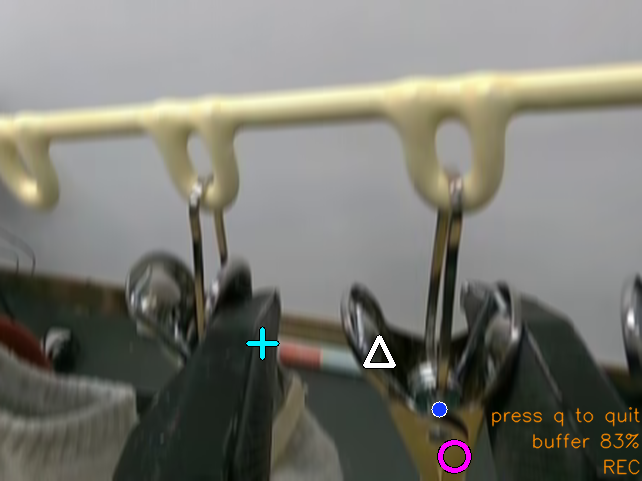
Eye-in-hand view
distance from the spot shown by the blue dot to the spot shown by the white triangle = 13 millimetres
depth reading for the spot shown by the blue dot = 86 millimetres
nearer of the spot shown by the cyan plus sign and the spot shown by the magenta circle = the spot shown by the cyan plus sign
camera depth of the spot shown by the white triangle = 91 millimetres
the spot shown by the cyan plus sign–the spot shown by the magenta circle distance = 47 millimetres
